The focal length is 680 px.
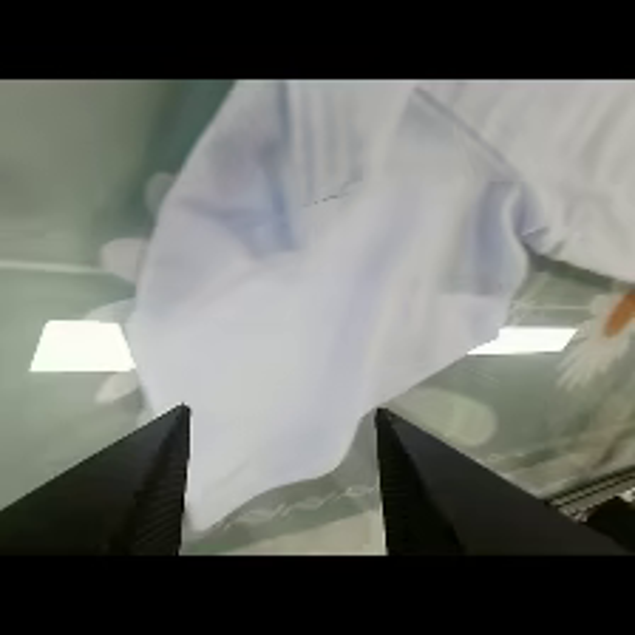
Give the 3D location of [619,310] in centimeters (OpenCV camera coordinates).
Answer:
(21.0, -1.2, 44.2)

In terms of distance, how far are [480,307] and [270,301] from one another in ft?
0.443

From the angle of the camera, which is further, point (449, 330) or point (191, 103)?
point (449, 330)

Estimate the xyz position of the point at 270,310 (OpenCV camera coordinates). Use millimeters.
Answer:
(-9, -7, 246)

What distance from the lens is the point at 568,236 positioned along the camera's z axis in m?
0.345

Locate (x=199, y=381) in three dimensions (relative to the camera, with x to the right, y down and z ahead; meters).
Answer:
(-0.034, 0.019, 0.243)

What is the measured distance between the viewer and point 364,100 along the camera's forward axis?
21.8 cm

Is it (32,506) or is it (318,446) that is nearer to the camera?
(32,506)

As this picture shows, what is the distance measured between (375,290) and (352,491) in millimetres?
133

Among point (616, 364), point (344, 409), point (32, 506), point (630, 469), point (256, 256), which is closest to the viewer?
point (32, 506)

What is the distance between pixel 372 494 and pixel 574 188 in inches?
7.48

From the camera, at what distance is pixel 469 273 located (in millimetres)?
311

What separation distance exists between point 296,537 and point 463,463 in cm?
27.5

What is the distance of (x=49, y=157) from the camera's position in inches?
6.68

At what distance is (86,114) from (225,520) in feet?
0.637

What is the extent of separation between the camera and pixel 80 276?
0.193m

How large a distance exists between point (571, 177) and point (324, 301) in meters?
0.143

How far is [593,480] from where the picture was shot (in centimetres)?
64.3

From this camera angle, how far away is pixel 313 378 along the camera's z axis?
11.17 inches

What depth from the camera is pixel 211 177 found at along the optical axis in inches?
7.88

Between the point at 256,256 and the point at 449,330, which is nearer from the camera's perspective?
the point at 256,256

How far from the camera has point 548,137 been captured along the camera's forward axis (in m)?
0.288

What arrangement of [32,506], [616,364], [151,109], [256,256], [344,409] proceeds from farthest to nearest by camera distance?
[616,364]
[344,409]
[256,256]
[151,109]
[32,506]
